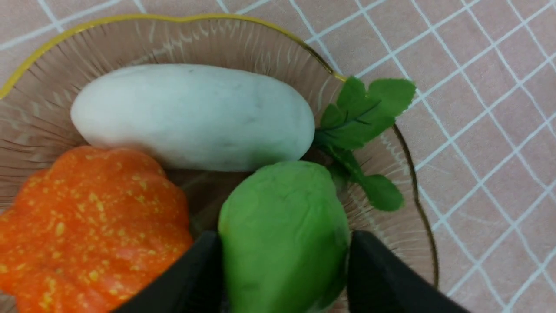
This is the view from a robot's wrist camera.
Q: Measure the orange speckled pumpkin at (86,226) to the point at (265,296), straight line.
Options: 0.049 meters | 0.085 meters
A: 0.085 meters
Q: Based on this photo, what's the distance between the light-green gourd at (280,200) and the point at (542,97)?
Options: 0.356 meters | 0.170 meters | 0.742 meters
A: 0.356 meters
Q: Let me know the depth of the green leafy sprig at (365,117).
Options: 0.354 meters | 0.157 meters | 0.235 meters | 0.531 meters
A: 0.235 meters
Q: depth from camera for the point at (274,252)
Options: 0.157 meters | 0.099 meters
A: 0.099 meters
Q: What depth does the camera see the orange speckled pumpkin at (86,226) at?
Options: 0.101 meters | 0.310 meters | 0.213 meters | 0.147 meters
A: 0.147 meters
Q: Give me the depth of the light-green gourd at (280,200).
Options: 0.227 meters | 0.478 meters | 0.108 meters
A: 0.108 meters
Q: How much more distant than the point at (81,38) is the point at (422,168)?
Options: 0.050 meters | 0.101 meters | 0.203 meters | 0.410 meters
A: 0.101 meters
